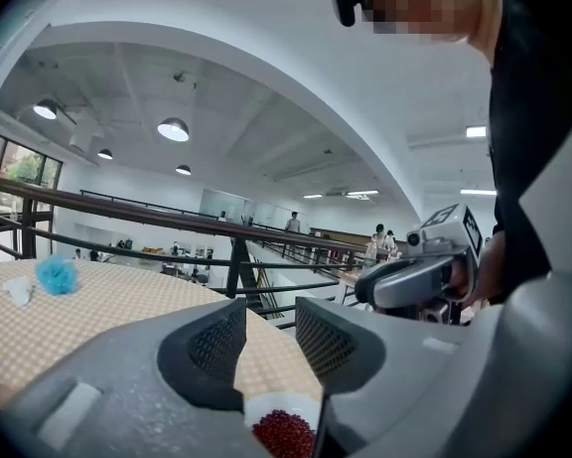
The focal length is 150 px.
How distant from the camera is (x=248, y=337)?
30.8cm

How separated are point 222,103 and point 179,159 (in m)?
3.020

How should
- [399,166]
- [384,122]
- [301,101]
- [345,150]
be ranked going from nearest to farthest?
[301,101] → [384,122] → [399,166] → [345,150]

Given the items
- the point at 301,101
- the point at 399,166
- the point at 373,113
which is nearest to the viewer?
the point at 301,101

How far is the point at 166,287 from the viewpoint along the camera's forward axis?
1.288 feet

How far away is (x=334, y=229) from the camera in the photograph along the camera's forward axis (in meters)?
6.264

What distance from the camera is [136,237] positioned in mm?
4301

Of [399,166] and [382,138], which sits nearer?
[382,138]

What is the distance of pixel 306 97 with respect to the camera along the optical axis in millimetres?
1029

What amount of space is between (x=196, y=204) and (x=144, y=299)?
6.069 meters

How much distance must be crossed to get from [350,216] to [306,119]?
163.34 inches

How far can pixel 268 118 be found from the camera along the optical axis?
3.147 m

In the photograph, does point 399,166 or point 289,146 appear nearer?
point 399,166

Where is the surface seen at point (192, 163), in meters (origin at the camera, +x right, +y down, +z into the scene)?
(-3.453, -2.437, 4.671)

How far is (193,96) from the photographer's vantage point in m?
2.341

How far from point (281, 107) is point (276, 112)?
8.87 inches

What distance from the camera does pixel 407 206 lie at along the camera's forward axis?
3.259 metres

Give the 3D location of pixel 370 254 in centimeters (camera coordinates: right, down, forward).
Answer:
(70.8, 21.7, 116.7)

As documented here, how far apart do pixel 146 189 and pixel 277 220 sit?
545.4 centimetres

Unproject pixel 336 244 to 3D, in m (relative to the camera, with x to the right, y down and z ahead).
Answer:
(0.472, 0.150, 1.384)

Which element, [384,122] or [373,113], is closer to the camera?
[373,113]

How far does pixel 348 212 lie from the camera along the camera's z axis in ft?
19.769

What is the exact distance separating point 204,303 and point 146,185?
21.084 ft
